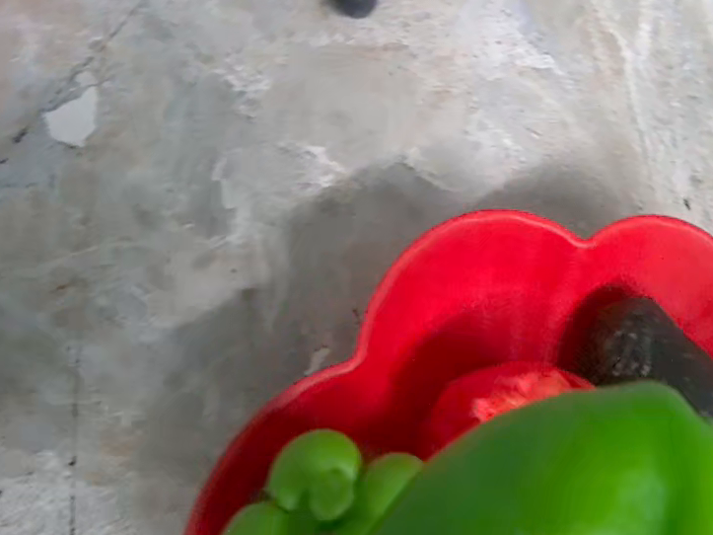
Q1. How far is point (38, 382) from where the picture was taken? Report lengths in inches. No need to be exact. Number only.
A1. 9

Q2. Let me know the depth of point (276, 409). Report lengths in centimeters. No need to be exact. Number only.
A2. 20

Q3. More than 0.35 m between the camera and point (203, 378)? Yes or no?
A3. No

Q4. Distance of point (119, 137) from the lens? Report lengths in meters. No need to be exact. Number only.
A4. 0.25

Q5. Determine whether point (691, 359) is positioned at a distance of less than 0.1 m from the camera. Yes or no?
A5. No

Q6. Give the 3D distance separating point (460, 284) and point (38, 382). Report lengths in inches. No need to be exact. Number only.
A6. 5

